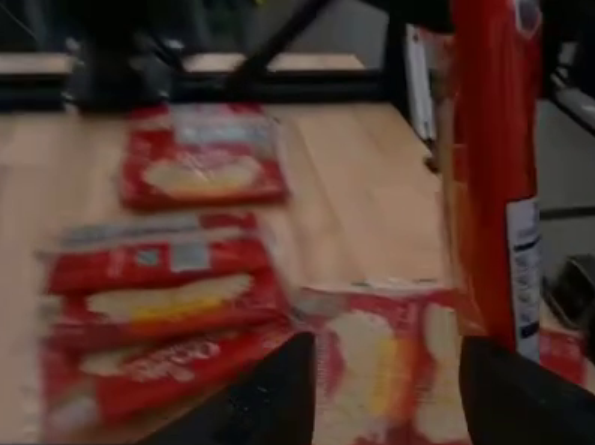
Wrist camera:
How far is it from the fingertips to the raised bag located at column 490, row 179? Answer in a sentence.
The gap from the gripper tips to the raised bag located at column 490, row 179 is around 1.7 inches.
